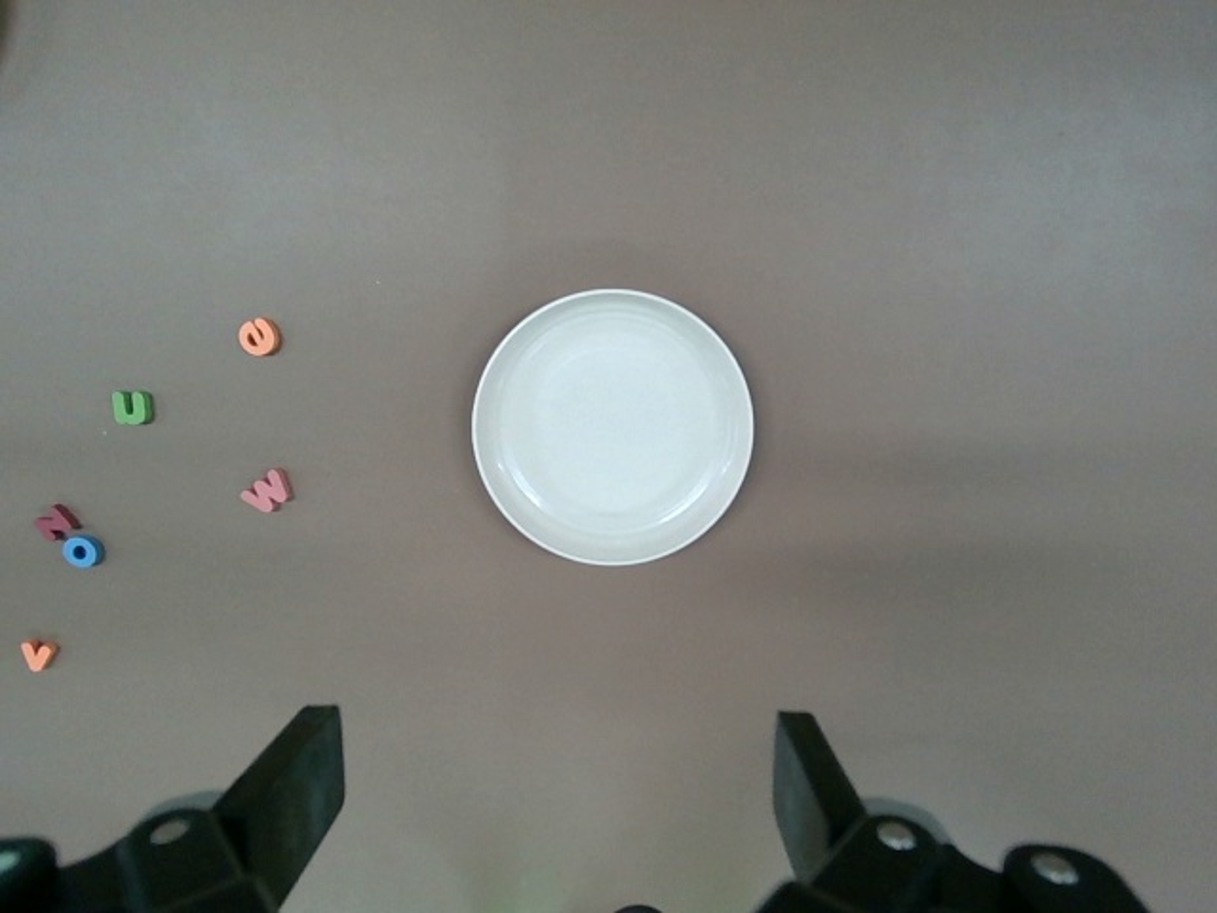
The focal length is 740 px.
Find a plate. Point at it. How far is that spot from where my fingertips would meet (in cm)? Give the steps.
Where the fingertips would meet: at (564, 727), depth ≈ 16.4 cm
Plate: at (611, 404), depth ≈ 53.4 cm
Forward = object depth - fingertip depth = 53.4 - 16.4 = 37.0 cm
Right of the fingertips ≈ 0.9 cm
Down from the fingertips ≈ -10.0 cm
Straight-line distance = √(forward² + right² + down²) = √(37.0² + 0.9² + (-10.0)²) = 38.3 cm
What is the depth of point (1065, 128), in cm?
49.3
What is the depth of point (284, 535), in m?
0.56
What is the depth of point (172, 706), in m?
0.60
